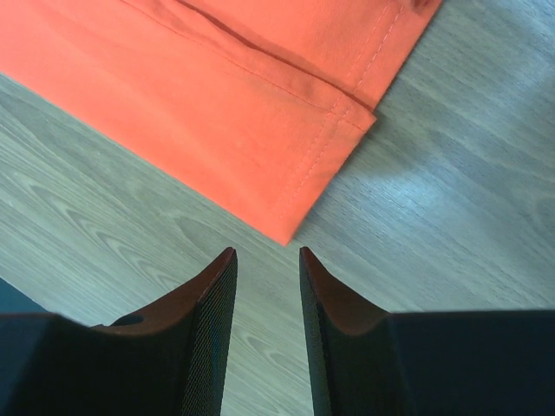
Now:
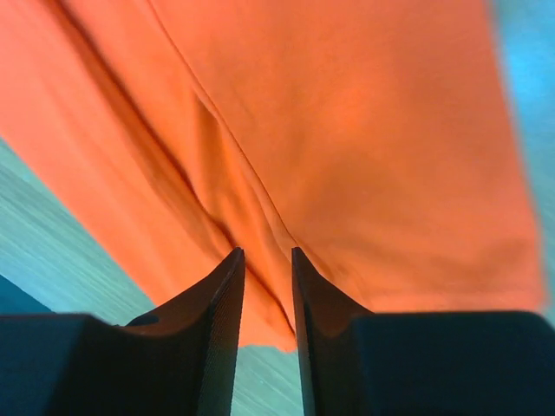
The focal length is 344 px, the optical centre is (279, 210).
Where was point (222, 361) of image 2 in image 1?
on the gripper
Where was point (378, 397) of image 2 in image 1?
on the gripper
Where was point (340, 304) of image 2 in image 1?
on the gripper
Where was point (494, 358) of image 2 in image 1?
on the gripper
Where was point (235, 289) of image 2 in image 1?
on the gripper
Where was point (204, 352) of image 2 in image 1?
on the gripper
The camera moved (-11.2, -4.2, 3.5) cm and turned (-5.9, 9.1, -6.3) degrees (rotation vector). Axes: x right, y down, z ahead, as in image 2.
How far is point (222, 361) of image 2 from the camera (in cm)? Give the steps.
In image 1: it moves with the camera, so can't triangulate
Depth by eye ≈ 9.2 cm
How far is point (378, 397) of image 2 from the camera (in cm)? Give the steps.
In image 1: it moves with the camera, so can't triangulate
Depth by eye ≈ 3.2 cm
